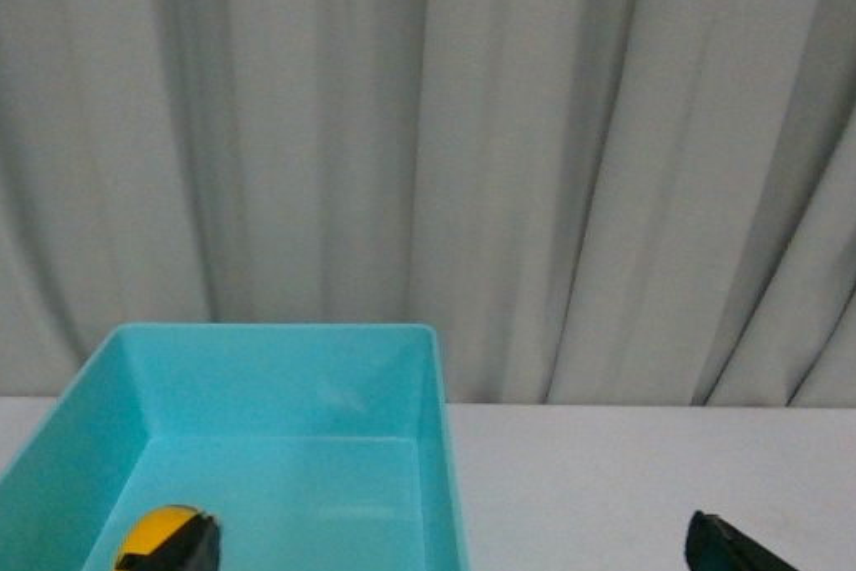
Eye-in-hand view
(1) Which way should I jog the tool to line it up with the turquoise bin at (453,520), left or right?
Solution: My answer: right.
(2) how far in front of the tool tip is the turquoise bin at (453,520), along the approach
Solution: 16.0 cm ahead.
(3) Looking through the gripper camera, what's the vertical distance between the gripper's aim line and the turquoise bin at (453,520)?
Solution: Approximately 14.4 cm down.
